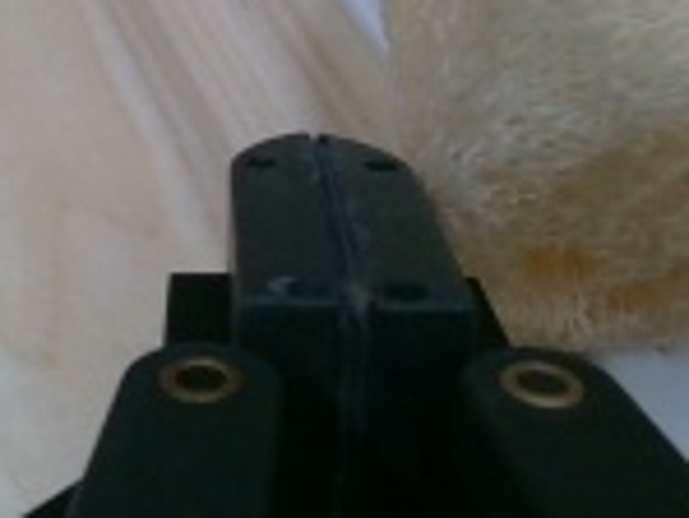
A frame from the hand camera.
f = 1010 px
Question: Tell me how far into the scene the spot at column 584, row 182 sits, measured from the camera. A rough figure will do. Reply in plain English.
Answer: 11 cm.

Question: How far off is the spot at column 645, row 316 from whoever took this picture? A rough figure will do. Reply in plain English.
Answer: It's roughly 13 cm from the lens.

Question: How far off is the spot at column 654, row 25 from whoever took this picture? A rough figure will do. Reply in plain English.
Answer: Its depth is about 10 cm.

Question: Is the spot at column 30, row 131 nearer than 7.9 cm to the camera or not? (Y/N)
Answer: N.

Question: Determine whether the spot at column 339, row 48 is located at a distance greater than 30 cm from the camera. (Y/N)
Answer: N.

